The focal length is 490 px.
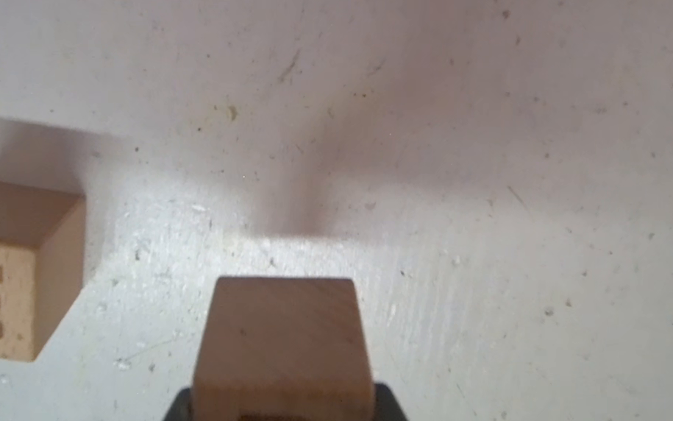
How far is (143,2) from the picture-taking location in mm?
118

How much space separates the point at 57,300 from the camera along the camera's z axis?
0.424ft

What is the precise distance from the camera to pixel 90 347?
6.09 inches

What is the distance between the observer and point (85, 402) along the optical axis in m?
0.162

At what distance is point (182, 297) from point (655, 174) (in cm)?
14.0

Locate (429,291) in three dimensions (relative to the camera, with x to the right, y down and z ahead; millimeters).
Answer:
(27, 22, 157)

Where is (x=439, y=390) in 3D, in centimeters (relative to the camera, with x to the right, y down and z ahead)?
(3.1, 5.2, 17.0)

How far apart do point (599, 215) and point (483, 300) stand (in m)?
0.040

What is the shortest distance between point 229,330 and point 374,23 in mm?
78

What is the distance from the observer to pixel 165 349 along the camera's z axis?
0.516ft

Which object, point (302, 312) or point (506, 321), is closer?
point (302, 312)

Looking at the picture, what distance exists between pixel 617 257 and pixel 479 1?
0.272ft

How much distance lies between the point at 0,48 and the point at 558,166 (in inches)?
6.10

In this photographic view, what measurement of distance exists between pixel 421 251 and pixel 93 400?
0.370ft

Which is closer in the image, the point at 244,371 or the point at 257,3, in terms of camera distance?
the point at 244,371

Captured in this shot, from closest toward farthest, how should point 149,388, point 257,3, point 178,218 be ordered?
point 257,3
point 178,218
point 149,388

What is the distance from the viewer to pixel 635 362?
0.171 meters

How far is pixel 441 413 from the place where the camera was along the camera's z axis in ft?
0.570

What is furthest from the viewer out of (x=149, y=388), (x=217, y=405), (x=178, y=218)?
(x=149, y=388)

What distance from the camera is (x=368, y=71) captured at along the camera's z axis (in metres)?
0.130

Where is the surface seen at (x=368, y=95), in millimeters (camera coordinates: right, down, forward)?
(8, -30, 133)

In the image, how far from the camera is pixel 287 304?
0.108 metres
